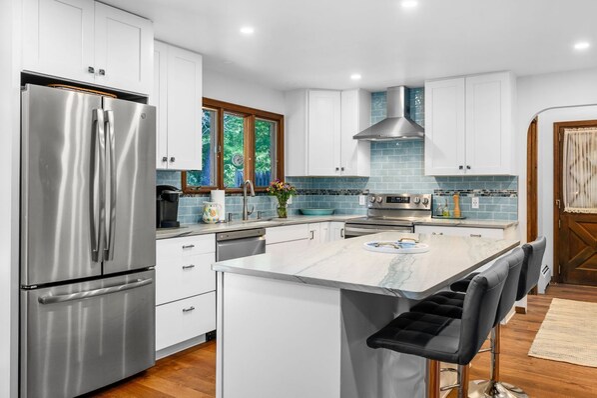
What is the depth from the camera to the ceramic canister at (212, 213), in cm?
444.5
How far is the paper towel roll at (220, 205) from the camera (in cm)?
451.2
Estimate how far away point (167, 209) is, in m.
3.89
